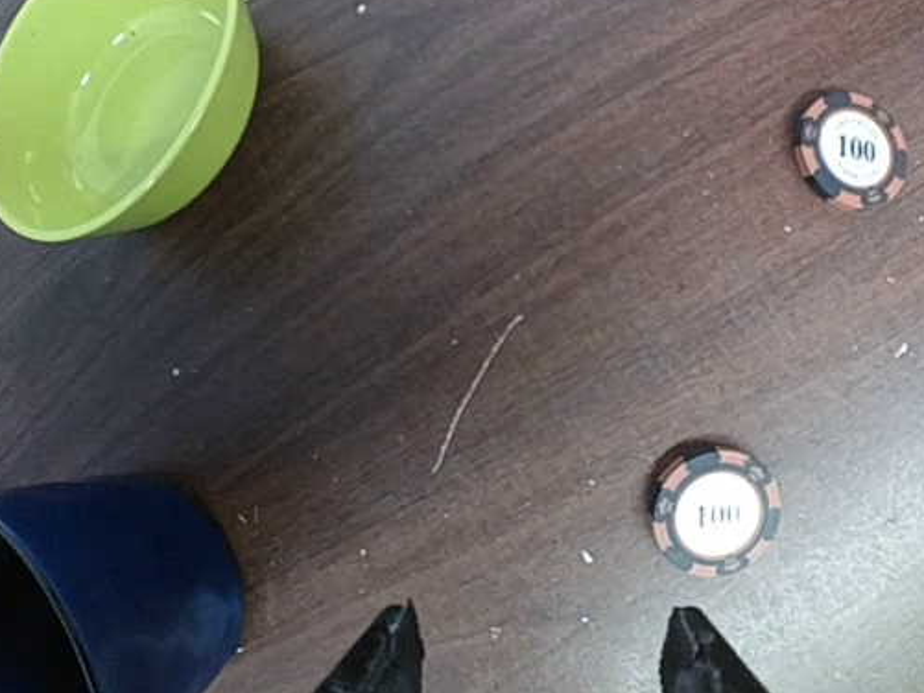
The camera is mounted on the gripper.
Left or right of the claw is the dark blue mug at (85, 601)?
left

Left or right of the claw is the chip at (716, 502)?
right

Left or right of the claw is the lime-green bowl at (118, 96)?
left

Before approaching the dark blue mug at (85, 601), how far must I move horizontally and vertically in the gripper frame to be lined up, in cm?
left by 10.8 cm, down by 2.0 cm

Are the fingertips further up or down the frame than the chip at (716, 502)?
down

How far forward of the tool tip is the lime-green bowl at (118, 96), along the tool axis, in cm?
14.3 cm

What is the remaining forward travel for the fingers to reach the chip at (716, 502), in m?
0.074 m

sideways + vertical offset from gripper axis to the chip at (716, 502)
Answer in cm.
right by 5.2 cm, down by 3.6 cm

